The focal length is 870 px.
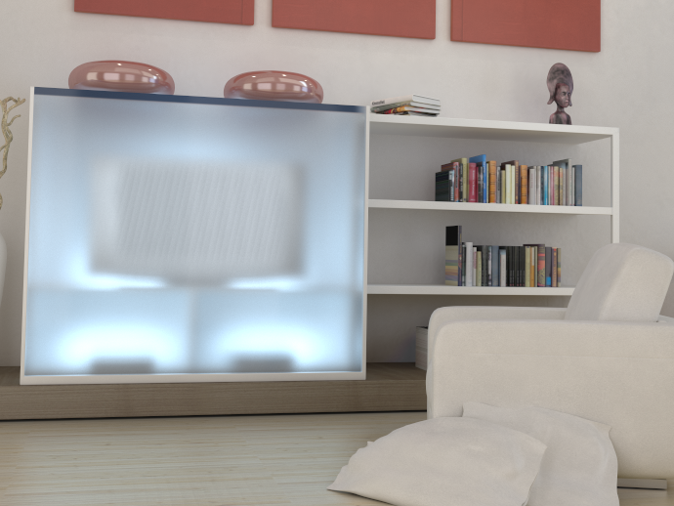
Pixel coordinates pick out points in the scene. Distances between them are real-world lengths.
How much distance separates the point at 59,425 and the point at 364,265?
5.42 feet

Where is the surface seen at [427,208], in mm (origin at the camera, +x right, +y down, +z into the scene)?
(492, -244, 4745)

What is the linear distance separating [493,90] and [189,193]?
2166mm

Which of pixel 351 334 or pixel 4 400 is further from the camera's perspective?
pixel 351 334

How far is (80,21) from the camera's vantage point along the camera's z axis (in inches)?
185

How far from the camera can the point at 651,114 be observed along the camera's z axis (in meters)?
5.64

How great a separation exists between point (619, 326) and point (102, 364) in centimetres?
236

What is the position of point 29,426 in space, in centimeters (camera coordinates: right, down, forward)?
(-138, 78, 387)

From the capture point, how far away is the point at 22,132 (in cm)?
462

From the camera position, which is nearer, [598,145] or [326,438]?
[326,438]

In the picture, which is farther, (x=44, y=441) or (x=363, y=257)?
(x=363, y=257)

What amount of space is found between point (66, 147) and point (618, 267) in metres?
2.51

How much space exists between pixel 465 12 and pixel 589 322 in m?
2.82

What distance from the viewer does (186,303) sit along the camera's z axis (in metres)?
4.19

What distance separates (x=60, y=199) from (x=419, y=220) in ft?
7.08

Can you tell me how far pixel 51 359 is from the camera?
4026 millimetres

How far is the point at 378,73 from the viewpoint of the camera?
16.9 ft

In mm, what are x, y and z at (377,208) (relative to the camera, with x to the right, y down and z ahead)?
(240, -265, 5144)

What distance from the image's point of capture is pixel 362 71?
5.13 metres

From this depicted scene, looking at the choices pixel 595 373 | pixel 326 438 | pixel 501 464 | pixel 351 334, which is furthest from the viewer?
pixel 351 334

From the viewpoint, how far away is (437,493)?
8.98 ft

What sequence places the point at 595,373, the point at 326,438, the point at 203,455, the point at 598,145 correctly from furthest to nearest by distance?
the point at 598,145, the point at 326,438, the point at 203,455, the point at 595,373

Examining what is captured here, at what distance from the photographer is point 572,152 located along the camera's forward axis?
5.49 m
